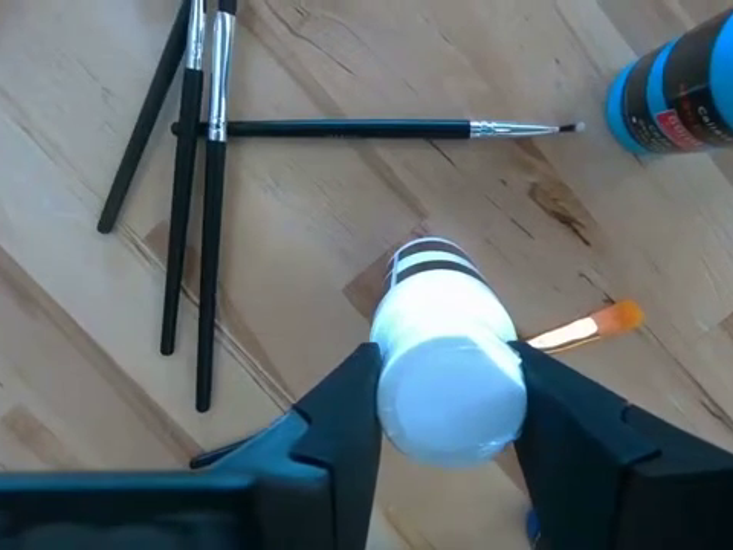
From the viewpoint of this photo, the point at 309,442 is 6 centimetres away.
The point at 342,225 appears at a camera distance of 18 centimetres.
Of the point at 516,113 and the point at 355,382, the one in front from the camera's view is the point at 355,382.
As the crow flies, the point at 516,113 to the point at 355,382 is 13 centimetres.
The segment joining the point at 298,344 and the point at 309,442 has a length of 13 centimetres.
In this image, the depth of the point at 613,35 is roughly 16 centimetres.
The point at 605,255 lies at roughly 17 centimetres from the camera.
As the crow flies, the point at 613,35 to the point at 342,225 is 11 centimetres.
